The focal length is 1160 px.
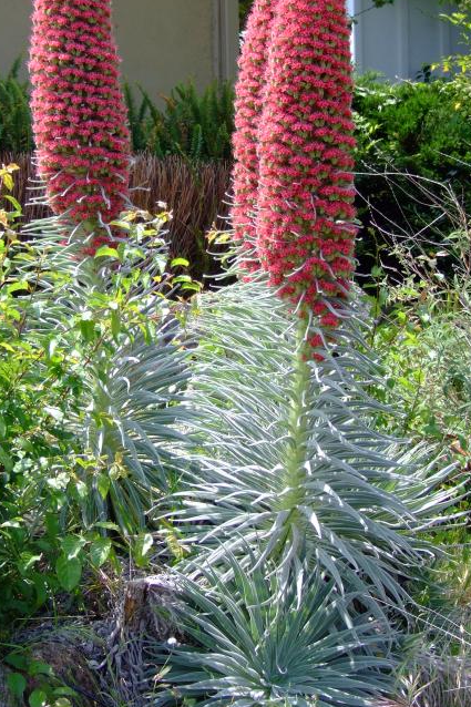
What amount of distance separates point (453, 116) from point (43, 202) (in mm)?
4061

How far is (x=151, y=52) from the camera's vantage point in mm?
9440

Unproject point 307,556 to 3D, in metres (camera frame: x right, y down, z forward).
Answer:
(0.20, 0.57, 3.36)

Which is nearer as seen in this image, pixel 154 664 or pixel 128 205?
pixel 154 664

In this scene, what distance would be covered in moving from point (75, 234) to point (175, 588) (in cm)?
123

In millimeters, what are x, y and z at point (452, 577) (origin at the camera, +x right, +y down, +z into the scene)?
(701, 722, 3839)

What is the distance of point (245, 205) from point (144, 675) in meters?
1.49

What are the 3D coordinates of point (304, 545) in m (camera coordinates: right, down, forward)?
(0.20, 0.55, 3.38)

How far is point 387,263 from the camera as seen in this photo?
6.89 metres

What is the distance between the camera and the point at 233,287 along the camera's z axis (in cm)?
373

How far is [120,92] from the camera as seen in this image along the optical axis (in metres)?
3.87

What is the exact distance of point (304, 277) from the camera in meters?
3.25

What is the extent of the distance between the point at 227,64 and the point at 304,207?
676cm

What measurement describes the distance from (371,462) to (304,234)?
2.46 feet

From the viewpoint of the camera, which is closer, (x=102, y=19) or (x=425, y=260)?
(x=102, y=19)

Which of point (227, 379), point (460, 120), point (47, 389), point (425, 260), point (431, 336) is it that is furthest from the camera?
point (460, 120)

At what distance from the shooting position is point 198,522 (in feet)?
12.1

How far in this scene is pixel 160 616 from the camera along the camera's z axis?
3.34m

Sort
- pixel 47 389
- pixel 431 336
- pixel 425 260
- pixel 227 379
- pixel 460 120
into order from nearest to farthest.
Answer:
1. pixel 47 389
2. pixel 227 379
3. pixel 431 336
4. pixel 425 260
5. pixel 460 120

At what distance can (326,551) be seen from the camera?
3.40 metres

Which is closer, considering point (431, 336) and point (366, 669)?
point (366, 669)

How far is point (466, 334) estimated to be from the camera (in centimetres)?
479

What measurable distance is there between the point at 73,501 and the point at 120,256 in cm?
79
